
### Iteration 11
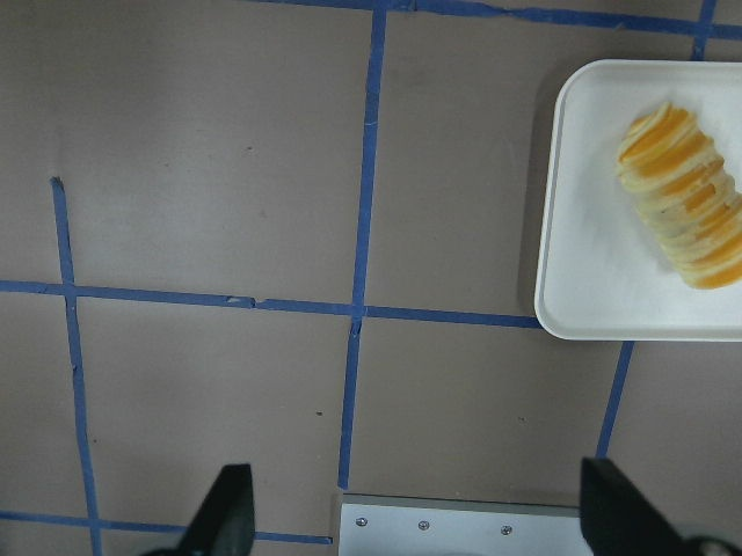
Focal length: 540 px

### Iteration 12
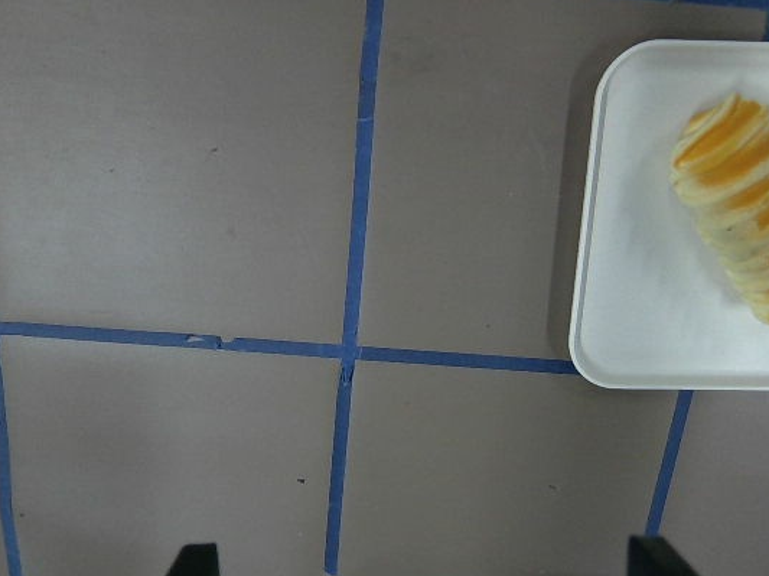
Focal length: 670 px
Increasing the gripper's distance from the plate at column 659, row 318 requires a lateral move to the left.
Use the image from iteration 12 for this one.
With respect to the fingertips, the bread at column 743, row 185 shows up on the right side of the frame.
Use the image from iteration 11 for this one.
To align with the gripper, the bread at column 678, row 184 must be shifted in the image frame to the left.
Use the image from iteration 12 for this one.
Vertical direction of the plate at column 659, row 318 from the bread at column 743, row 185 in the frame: down
